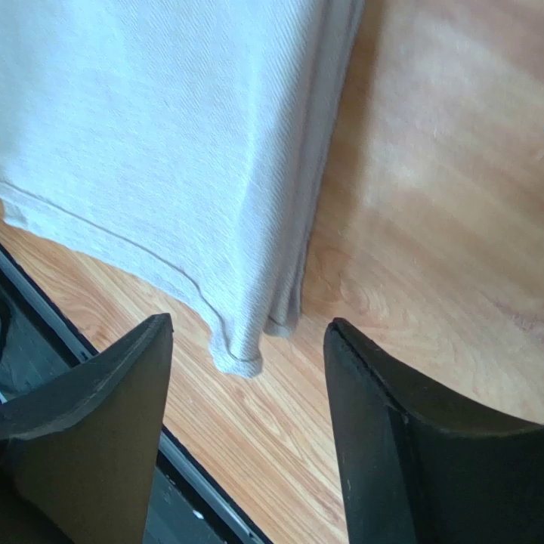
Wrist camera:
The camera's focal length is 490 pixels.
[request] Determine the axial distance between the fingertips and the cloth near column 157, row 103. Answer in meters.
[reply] Approx. 0.11 m.
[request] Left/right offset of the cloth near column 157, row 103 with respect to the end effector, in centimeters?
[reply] Left: 4 cm.
